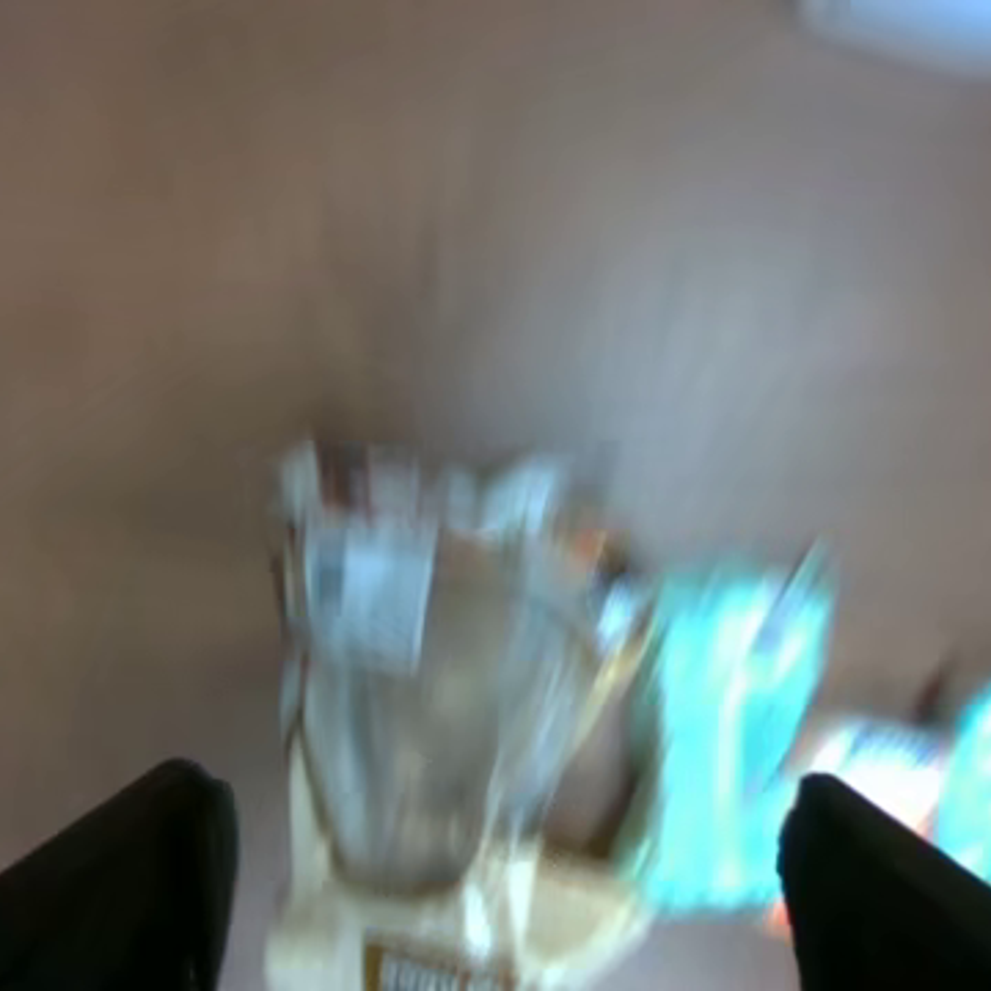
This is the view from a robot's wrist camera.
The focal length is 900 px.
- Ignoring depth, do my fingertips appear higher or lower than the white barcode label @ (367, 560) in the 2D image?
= lower
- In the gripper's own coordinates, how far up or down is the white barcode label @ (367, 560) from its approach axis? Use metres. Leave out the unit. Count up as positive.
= -0.084
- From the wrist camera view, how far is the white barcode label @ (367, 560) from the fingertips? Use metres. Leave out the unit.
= 0.222
